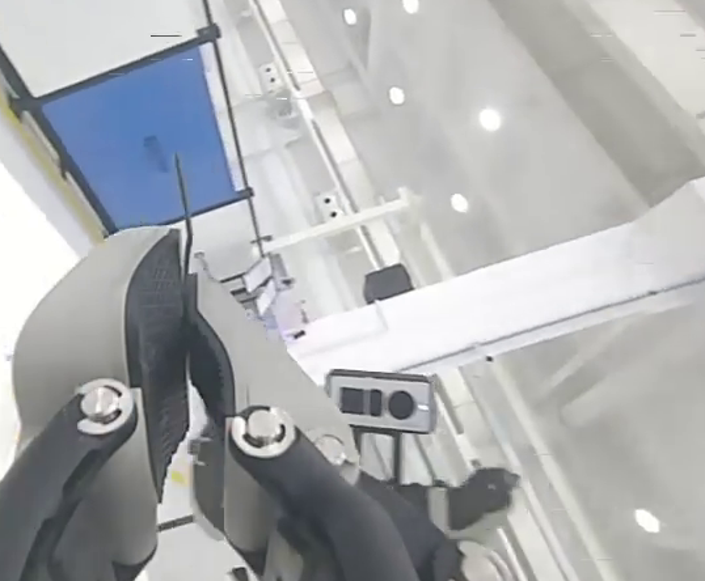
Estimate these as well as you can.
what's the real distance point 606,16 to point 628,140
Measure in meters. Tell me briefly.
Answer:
It comes to 0.78 metres.
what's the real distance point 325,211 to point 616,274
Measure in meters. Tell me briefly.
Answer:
It comes to 2.92 metres.
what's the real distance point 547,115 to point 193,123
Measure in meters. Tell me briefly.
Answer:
It comes to 2.57 metres.
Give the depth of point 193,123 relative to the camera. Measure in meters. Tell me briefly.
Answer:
Looks like 3.17 metres.
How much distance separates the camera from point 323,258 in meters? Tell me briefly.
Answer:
I'd estimate 5.80 metres.
